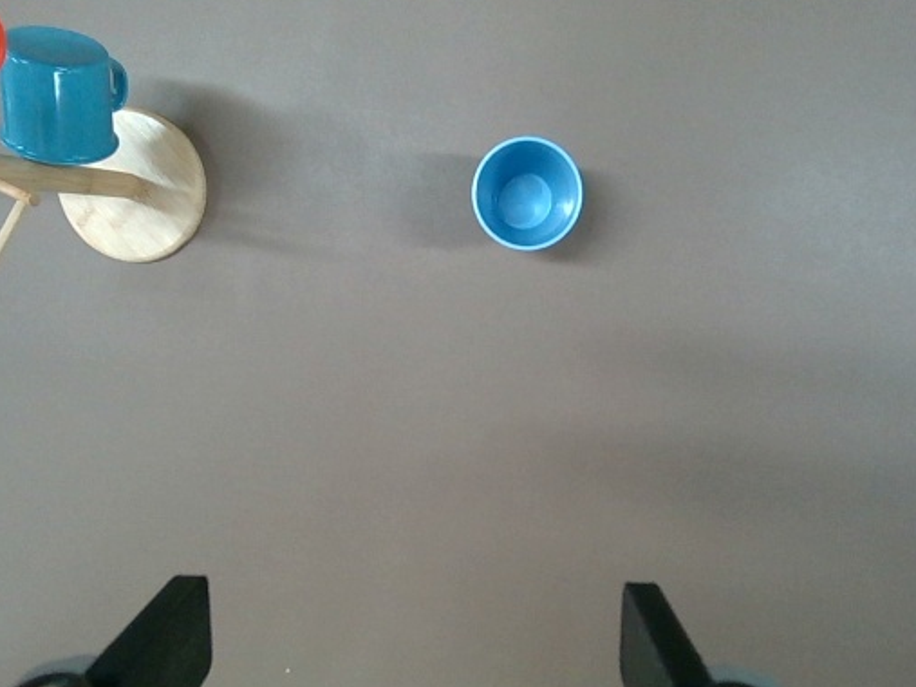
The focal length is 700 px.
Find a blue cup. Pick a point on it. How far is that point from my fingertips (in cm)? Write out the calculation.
Where the fingertips would meet: at (417, 621), depth ≈ 16.4 cm
Blue cup: at (64, 87), depth ≈ 44.8 cm
Ahead = object depth - fingertip depth = 44.8 - 16.4 = 28.4 cm
Right of the fingertips ≈ -24.6 cm
Down from the fingertips ≈ -23.6 cm
Total distance = √(ahead² + right² + down²) = √(28.4² + (-24.6)² + (-23.6)²) = 44.4 cm
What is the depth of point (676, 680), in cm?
11.4
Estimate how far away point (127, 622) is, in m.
0.695
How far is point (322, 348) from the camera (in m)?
0.632
